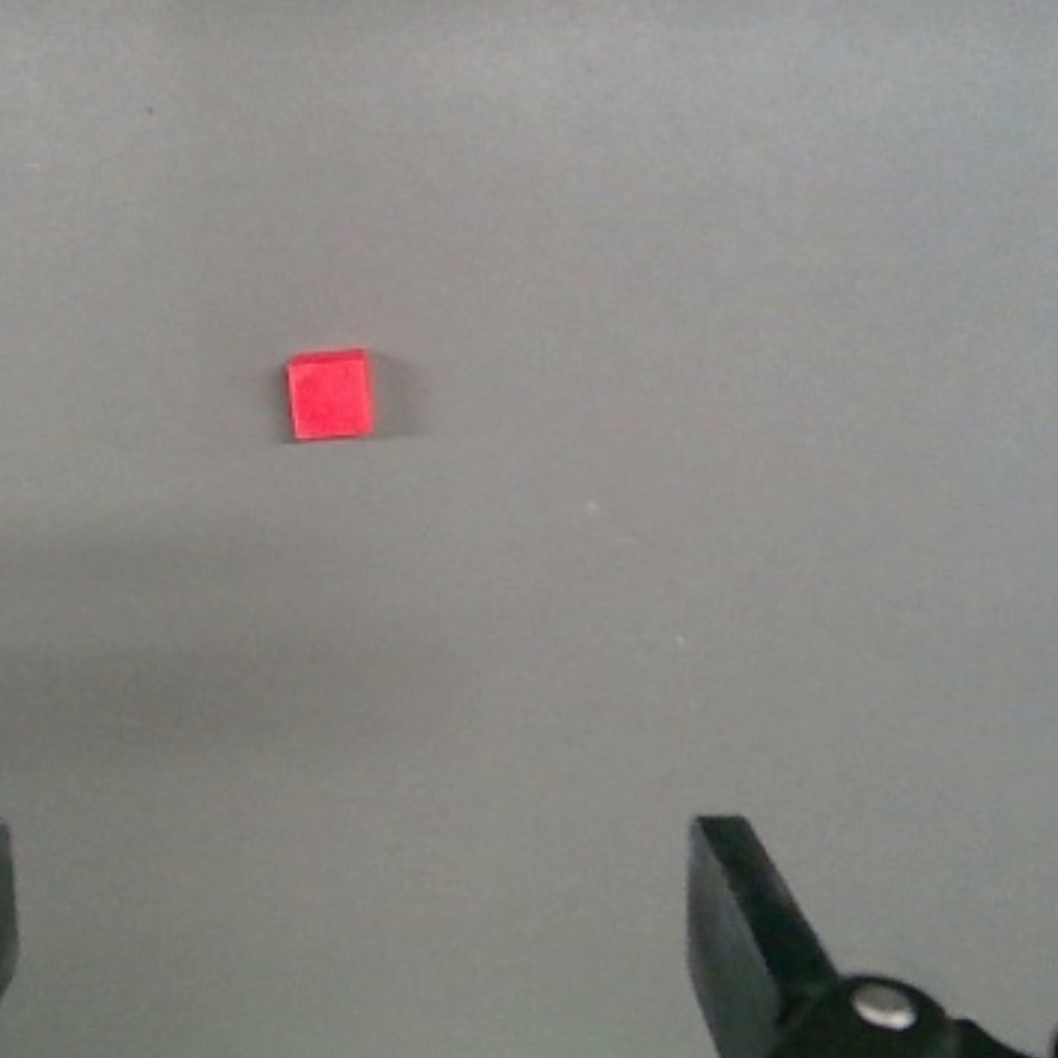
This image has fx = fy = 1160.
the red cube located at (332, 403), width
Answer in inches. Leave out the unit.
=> 1.5
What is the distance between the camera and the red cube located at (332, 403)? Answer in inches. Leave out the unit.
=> 21.5
